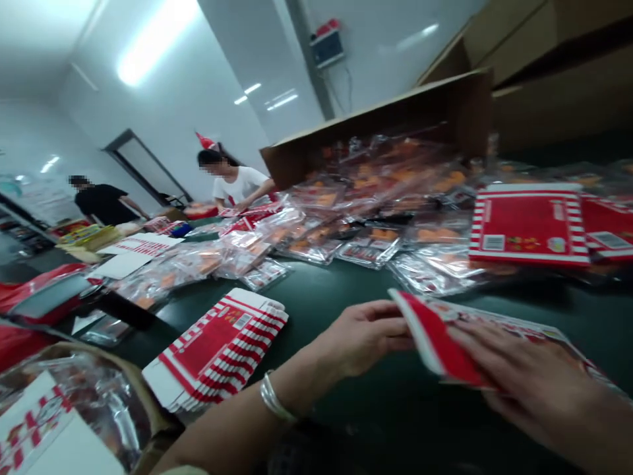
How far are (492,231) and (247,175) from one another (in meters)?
1.469

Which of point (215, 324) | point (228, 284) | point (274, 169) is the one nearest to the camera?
point (215, 324)

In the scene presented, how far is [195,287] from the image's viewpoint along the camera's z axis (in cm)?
71.1

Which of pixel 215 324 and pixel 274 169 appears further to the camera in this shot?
pixel 274 169

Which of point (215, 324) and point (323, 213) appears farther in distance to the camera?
point (323, 213)

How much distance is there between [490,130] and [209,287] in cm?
107.1

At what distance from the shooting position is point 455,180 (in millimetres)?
673

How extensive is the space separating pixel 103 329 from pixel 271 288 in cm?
61.3

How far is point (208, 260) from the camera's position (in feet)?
2.349

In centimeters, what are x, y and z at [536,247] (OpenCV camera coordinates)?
(36.2, 2.2, 42.9)

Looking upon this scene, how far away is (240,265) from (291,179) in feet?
1.770

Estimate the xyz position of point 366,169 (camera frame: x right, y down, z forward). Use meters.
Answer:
(0.183, -0.344, 0.841)

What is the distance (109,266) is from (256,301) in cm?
121.6

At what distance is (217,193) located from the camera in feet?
5.543

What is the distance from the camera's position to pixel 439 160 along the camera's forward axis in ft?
2.609

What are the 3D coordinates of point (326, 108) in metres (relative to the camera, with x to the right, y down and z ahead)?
(0.067, -1.298, 1.598)

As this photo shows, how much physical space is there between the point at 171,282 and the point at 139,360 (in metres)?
0.314

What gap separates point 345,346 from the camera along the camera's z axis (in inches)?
8.71

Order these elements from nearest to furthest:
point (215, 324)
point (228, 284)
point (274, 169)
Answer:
point (215, 324), point (228, 284), point (274, 169)

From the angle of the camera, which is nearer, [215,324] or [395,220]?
[215,324]

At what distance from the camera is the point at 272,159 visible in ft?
2.562

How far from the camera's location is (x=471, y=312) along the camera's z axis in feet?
1.030

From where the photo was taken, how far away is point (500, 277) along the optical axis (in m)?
0.460
